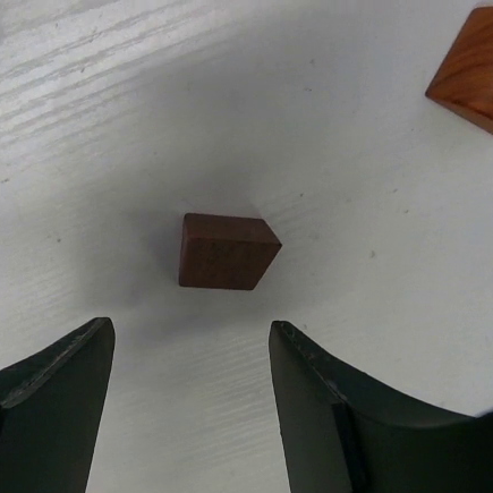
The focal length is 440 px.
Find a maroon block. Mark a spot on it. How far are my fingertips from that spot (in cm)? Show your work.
Where the fingertips would meet: at (191, 329), depth: about 14.9 cm
Maroon block: at (228, 252), depth: about 14.3 cm
Forward = object depth - fingertip depth = 14.3 - 14.9 = -0.6 cm
Right of the fingertips: about 1.2 cm
Down from the fingertips: about -2.6 cm
Total distance = sqrt(forward^2 + right^2 + down^2) = sqrt((-0.6)^2 + 1.2^2 + (-2.6)^2) = 2.9 cm
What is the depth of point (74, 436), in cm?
11.2
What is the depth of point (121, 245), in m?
0.162
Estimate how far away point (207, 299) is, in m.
0.174
